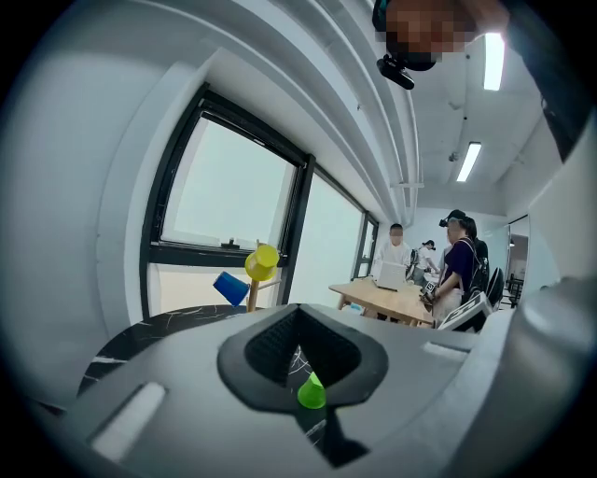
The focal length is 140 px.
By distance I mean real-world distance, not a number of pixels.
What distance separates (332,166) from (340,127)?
365 mm

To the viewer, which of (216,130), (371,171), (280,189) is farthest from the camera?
(371,171)

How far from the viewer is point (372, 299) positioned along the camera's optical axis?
0.945 m

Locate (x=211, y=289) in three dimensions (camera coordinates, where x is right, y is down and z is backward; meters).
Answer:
(-0.528, 0.335, -0.745)

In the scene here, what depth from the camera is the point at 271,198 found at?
101.8 cm

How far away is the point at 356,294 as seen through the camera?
101.9 cm

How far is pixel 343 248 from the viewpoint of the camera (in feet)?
6.497

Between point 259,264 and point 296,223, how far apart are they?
829 millimetres

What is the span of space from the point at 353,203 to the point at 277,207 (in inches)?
53.55

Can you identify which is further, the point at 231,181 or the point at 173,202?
the point at 231,181

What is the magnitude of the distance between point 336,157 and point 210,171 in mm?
944

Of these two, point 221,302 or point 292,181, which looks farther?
point 292,181

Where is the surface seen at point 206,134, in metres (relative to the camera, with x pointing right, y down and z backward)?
(-0.519, -0.571, -0.614)

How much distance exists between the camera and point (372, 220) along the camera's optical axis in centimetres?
276.4

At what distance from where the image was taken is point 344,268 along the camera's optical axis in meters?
2.101

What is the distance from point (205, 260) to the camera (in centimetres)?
66.9

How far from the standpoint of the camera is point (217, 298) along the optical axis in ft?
2.557
